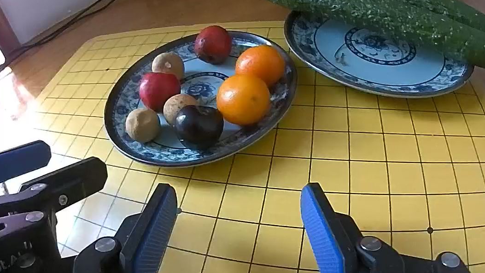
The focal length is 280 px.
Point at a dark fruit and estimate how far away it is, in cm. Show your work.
Location: (197, 125)
Opposite edges: (174, 124), (222, 130)
Apparent span = √((222 - 174)² + (130 - 124)²) = 48 px
Real span ≈ 2.8 cm
Depth = focal length × real span / apparent span = 280 × 2.8 / 48 = 16.3 cm
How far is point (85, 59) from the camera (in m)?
0.31
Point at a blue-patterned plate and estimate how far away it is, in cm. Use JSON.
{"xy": [202, 78], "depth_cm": 22.9}
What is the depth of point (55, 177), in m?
0.11
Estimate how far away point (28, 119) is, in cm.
24.7
